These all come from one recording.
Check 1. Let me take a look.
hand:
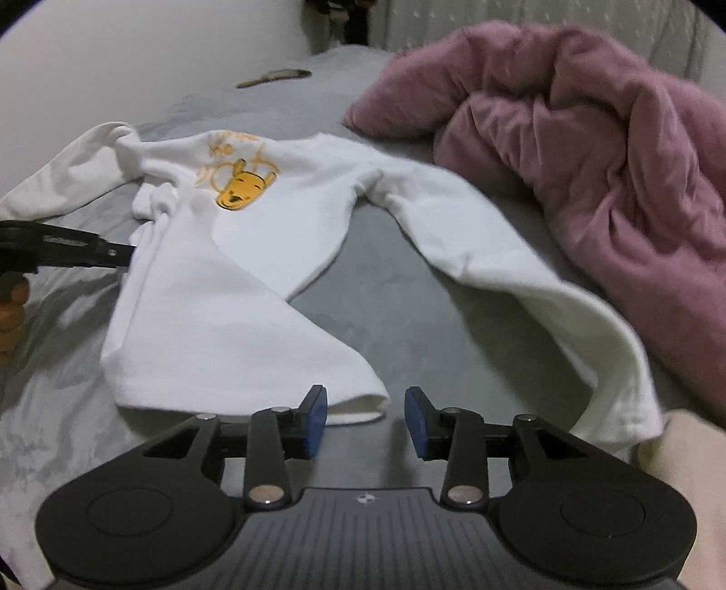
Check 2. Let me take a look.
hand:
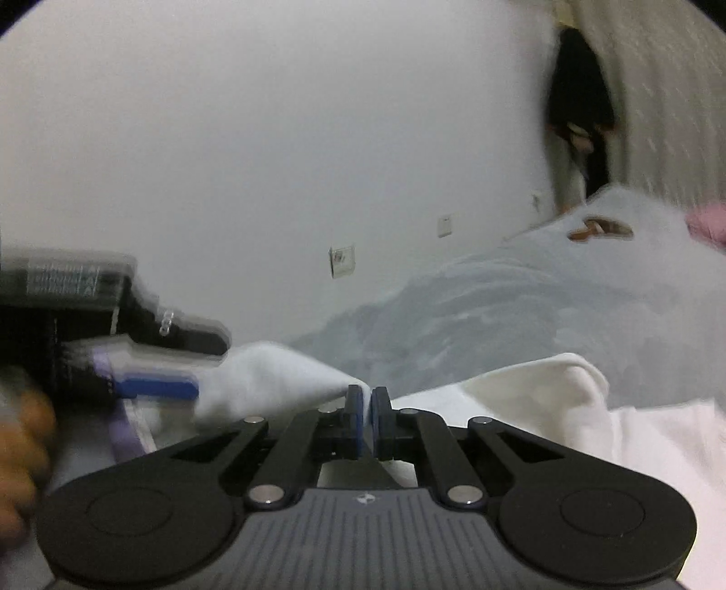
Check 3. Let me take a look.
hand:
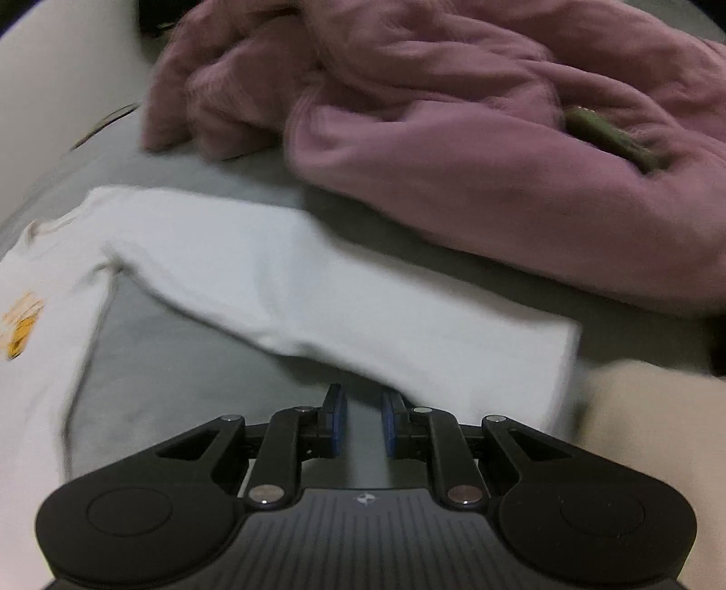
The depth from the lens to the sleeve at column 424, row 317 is 18.1cm.
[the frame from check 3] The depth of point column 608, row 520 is 3.9cm.
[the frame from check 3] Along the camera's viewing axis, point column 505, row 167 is 12.9cm out.
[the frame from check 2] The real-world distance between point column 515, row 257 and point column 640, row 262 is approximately 25.7cm.
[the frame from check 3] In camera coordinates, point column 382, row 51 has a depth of 16.0cm.
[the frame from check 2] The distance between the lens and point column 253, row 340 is 98.0cm.
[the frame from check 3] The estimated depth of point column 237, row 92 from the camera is 22.5cm.
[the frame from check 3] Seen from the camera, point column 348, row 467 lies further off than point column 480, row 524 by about 9.5cm.
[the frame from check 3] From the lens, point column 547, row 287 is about 19.0cm away.
